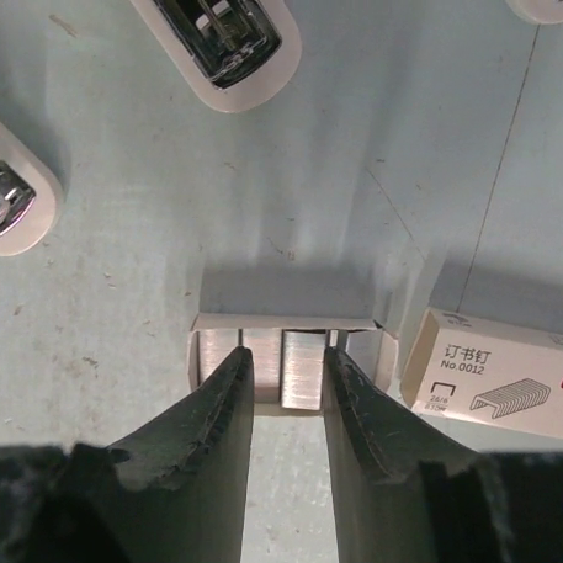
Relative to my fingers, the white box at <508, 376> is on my right.
